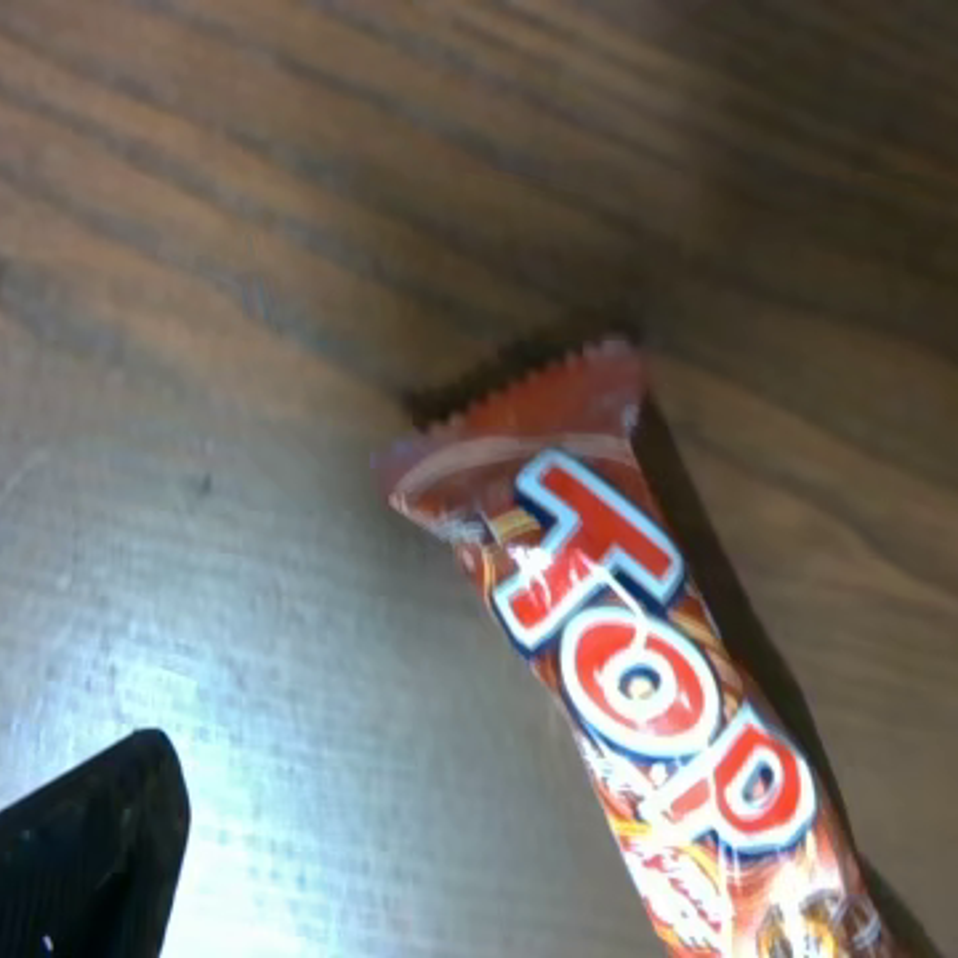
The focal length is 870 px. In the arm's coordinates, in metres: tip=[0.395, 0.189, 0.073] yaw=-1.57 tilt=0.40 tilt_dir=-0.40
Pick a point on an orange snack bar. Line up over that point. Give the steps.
Orange snack bar: at (647, 706)
Where the gripper would land: (520, 651)
Offset right in the picture ~ 0.023 m
Offset up in the picture ~ -0.010 m
Picture right, in the arm's axes = (cos(yaw), sin(yaw)) = (cos(-1.57), sin(-1.57)) = (0.001, -1.000)
Picture up, in the arm's axes = (-sin(yaw), cos(yaw)) = (1.000, 0.001)
Move = offset right * picture right + offset up * picture up = 0.023 * (0.001, -1.000) + (-0.010) * (1.000, 0.001) = (-0.010, -0.023) m
New position = tip + move = (0.395, 0.189) + (-0.010, -0.023) = (0.385, 0.166) m
Length of the move = sqrt((-0.010)**2 + (-0.023)**2) = 0.025 m
Lined up to begin with (within 0.02 m)? 0.025 >= 0.02, so no
